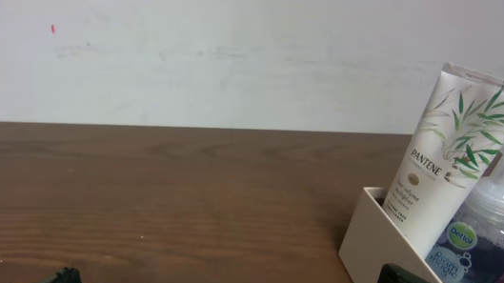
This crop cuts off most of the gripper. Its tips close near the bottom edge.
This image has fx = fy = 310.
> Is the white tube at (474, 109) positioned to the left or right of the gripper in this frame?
Should be right.
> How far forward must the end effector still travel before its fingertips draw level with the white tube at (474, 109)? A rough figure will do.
Approximately 0.14m.
